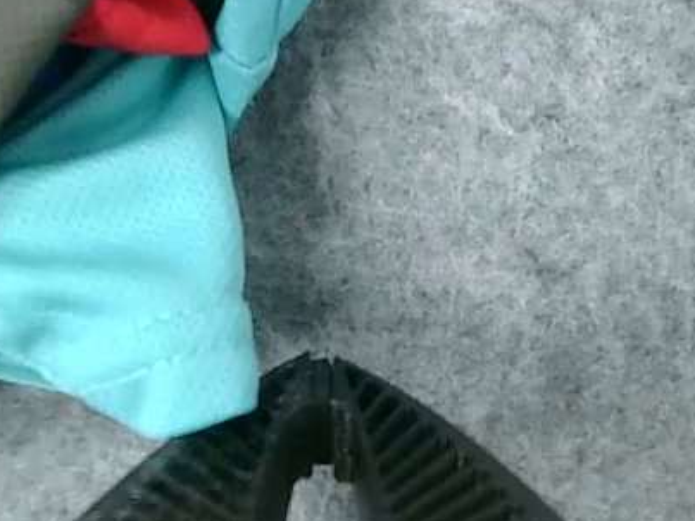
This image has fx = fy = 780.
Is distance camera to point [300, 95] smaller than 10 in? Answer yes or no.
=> Yes.
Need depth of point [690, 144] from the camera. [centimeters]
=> 14.2
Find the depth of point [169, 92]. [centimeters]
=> 11.6
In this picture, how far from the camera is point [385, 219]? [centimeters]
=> 14.3
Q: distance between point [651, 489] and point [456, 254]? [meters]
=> 0.054
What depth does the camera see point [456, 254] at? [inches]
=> 5.6
